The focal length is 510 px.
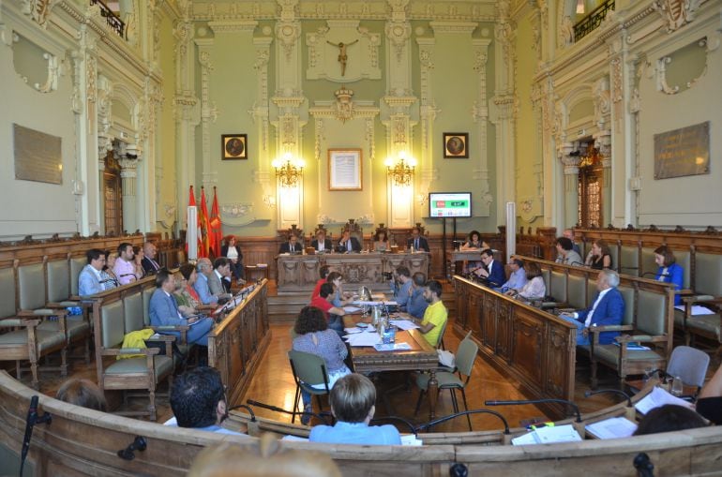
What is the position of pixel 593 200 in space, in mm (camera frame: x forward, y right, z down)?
(10719, 4831, -800)

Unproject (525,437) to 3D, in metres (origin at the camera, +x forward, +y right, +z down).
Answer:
(2.22, 0.71, 0.86)

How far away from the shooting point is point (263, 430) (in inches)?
98.9

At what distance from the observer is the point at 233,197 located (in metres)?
12.8

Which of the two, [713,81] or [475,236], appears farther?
[475,236]

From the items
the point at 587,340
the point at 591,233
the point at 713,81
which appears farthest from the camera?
the point at 591,233

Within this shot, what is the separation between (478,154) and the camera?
43.1 ft

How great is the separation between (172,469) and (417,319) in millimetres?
4239

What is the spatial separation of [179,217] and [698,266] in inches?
421

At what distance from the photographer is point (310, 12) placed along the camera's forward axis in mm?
12680

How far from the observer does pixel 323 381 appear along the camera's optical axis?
4195 mm

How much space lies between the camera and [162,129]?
1155cm

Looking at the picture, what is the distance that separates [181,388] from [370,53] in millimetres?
12017

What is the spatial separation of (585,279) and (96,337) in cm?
525

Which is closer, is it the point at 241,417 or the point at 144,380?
the point at 241,417

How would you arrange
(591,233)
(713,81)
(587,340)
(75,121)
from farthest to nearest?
(591,233) → (75,121) → (713,81) → (587,340)

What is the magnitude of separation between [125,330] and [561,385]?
3963 mm

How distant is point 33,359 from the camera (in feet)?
15.8

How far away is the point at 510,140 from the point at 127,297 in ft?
34.6

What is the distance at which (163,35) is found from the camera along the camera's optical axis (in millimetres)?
11648

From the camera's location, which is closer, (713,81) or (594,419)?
(594,419)

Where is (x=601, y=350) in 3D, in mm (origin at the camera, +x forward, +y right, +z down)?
(4914, 2295, 1065)

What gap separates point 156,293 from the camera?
520cm
